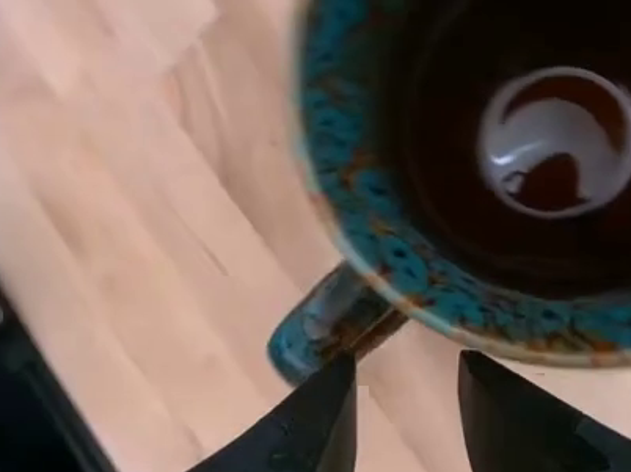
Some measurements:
<question>How should the gripper move sideways to get away from the handle at pixel column 342, row 320: to the left or to the right?</question>
<answer>Right.</answer>
<question>From the handle at pixel column 342, row 320 to the dark speckled mug at pixel column 426, row 295: what is the 3D move in camera-relative left/right, up/down and forward/back?</question>
<answer>Right: 1.5 centimeters, up: 0.5 centimeters, back: 1.5 centimeters.</answer>
